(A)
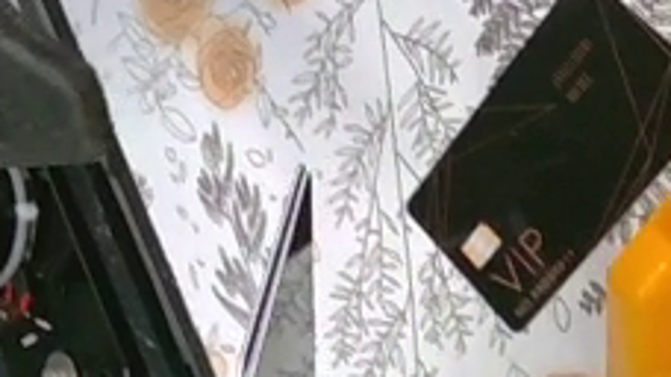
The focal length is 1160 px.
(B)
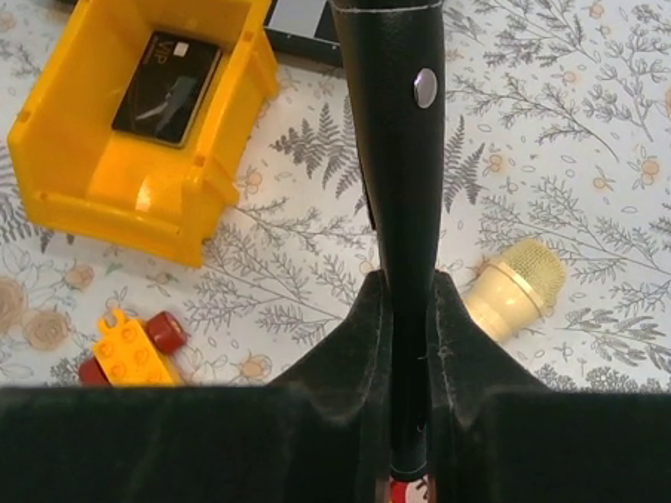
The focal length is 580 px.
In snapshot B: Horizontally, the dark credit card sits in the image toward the left.
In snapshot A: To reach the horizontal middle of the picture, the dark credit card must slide left.
